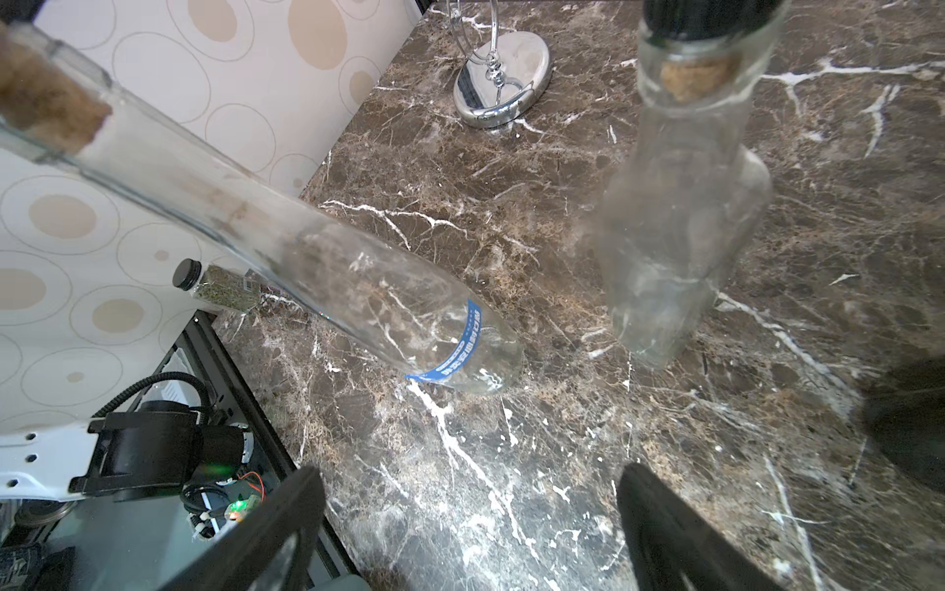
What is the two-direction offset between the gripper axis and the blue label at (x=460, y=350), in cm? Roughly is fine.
Left 1 centimeter, down 3 centimeters.
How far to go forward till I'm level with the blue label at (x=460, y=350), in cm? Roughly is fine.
11 centimeters.
